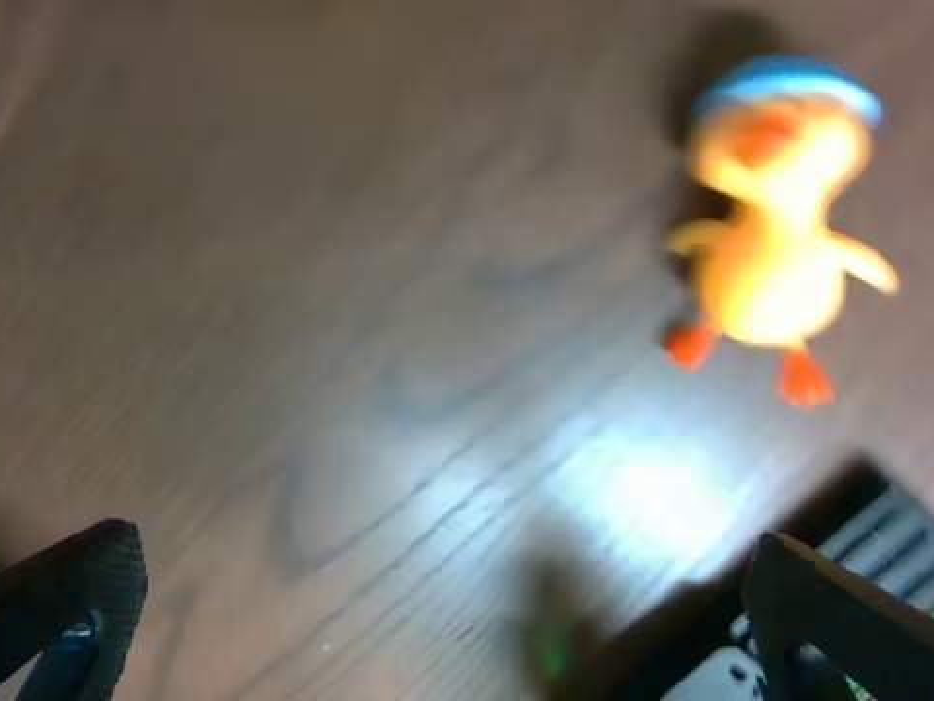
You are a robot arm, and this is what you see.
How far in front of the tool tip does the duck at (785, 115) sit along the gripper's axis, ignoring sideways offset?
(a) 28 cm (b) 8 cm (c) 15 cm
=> c
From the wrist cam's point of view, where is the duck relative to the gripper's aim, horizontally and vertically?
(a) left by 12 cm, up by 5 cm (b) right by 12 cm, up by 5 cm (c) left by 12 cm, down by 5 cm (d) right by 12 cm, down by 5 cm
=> b
